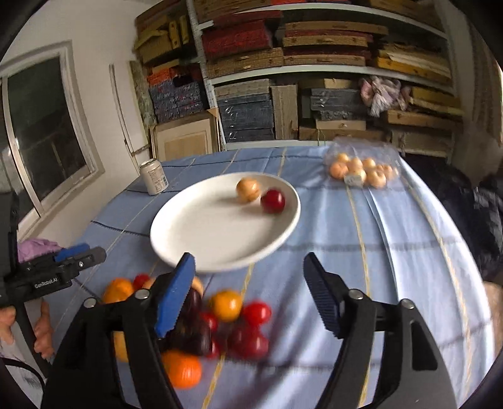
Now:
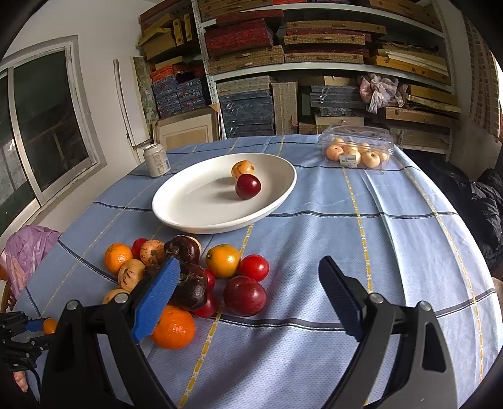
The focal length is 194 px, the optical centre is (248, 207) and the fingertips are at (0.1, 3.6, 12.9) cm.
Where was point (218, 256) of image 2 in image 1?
[220, 303]
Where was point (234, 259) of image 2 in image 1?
[237, 304]
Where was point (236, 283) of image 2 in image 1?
[239, 334]
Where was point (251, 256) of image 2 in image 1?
[253, 304]
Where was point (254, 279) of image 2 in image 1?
[256, 326]
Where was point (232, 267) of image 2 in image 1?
[235, 313]
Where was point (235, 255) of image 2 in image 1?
[237, 300]
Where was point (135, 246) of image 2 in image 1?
[137, 283]
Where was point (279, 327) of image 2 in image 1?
[280, 370]
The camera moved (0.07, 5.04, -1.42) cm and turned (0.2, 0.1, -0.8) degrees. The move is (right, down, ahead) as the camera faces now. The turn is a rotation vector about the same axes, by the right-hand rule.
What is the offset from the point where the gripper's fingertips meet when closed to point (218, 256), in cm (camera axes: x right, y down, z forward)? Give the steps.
In image 1: (220, 303)
Lens distortion: too large to triangulate
Depth ≈ 19.4 cm
Right of the camera ≈ -3.1 cm
Down from the camera ≈ 5.1 cm
Offset = (right, down, depth) − fingertips = (-3.1, 5.1, 19.4) − (0.1, 3.6, 12.9) = (-3.2, 1.5, 6.5) cm
Between the fingers? no
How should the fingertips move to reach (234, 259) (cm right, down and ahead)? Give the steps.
In image 1: (237, 304)
Lens distortion: too large to triangulate
Depth ≈ 19.7 cm
Right of the camera = (x − centre x) × depth / focal length = (234 − 248) × 19.7 / 194 = -1.4 cm
Down from the camera = (y − centre y) × depth / focal length = (259 − 207) × 19.7 / 194 = 5.3 cm
Offset = (right, down, depth) − fingertips = (-1.4, 5.3, 19.7) − (0.1, 3.6, 12.9) = (-1.5, 1.7, 6.8) cm
Between the fingers? no
